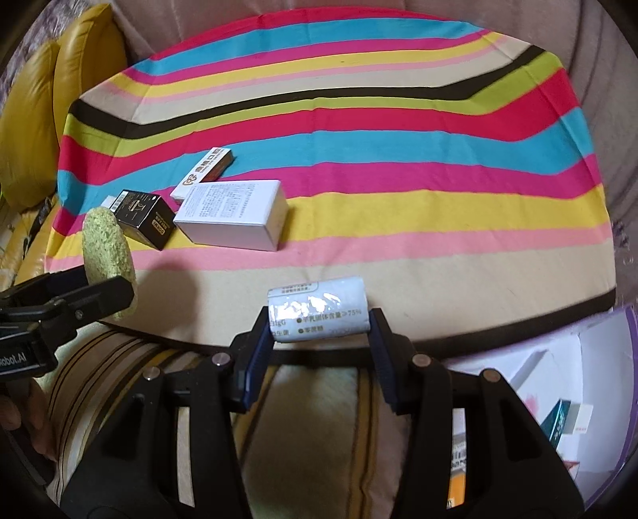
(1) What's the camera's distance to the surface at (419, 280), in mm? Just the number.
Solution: 160
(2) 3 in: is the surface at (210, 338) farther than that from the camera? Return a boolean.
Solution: True
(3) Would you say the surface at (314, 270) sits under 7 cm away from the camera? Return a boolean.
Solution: False
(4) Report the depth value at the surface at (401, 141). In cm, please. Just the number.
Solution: 24.3
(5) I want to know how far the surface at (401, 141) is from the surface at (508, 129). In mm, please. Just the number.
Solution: 192
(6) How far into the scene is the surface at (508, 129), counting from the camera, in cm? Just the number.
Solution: 24.7
